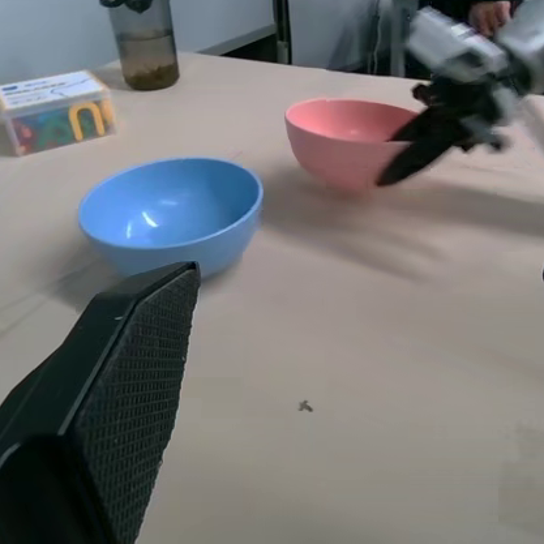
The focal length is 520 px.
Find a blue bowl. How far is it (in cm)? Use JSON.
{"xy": [165, 211], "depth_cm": 41.7}
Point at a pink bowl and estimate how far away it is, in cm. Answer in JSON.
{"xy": [350, 151], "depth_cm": 40.7}
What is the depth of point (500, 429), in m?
0.27
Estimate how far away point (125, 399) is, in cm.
6.8
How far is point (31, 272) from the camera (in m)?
0.39
